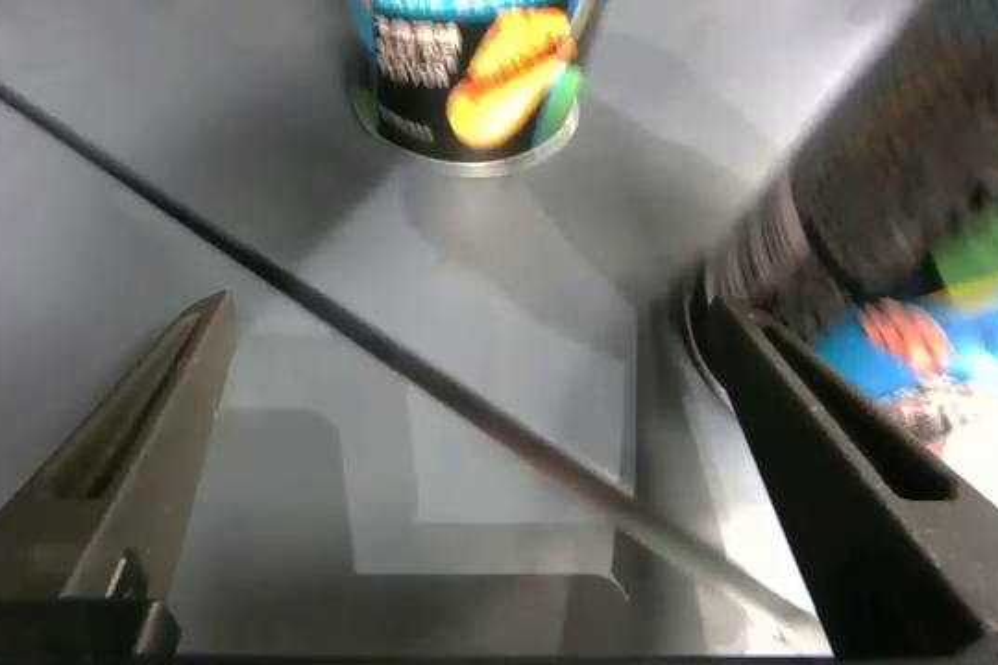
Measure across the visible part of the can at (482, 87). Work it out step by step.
Real span ≈ 6.4 cm
Edges: (355, 87), (581, 87)
Span in pixels = 581 - 355 = 226 px
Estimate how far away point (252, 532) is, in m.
0.12
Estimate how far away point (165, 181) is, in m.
0.17
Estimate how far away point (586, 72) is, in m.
0.20
